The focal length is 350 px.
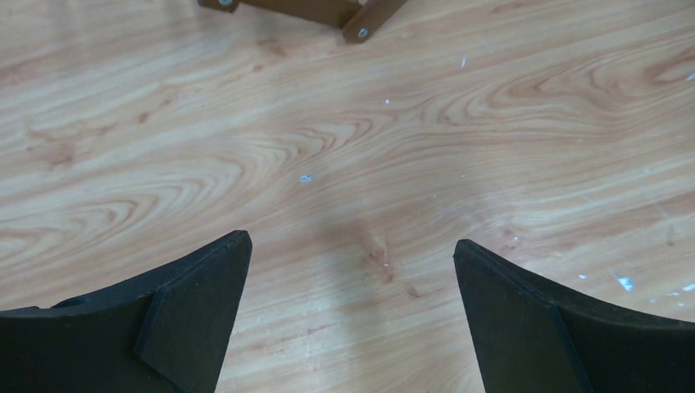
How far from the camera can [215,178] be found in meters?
0.262

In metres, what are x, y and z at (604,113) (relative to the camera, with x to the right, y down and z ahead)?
(0.182, -0.063, 0.254)

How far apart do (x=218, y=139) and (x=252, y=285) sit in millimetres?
111

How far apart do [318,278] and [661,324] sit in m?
0.204

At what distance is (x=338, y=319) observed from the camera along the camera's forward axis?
0.803 feet

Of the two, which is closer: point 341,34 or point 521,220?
point 521,220

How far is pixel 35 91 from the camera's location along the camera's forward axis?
278mm

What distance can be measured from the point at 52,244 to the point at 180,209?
0.101 meters

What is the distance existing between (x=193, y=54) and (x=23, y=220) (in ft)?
0.591

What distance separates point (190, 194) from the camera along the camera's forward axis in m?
0.261

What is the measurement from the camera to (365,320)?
0.244m

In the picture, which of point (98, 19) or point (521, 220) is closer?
point (521, 220)

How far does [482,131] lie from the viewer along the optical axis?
25.7 cm

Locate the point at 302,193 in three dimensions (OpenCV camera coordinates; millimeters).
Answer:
(-38, -5, 257)

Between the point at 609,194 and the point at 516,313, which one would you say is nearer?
the point at 516,313

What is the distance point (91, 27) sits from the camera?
28.2 cm

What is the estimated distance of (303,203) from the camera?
25.6cm
